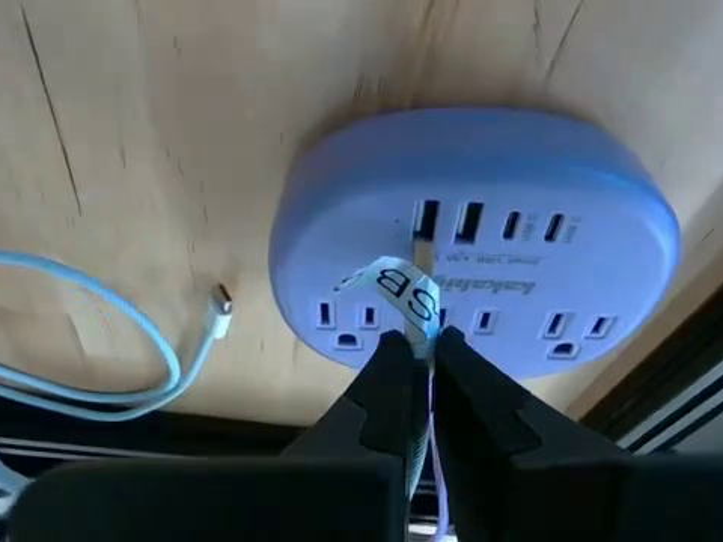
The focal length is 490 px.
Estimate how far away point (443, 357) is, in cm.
9.0
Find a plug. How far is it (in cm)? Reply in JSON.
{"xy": [424, 223], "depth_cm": 11.3}
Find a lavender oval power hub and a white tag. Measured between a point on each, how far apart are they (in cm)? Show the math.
Lavender oval power hub: pixel (589, 196), depth ≈ 10.9 cm
White tag: pixel (414, 307), depth ≈ 10.0 cm
Difference in the image plane ≈ 4.6 cm
Depth difference = 10.9 − 10.0 = 0.9 cm
Total distance = √(difference in the image plane² + depth difference²) = √(4.6² + 0.9²) = 4.7 cm
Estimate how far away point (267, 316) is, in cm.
18.2
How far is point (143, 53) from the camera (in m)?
0.11
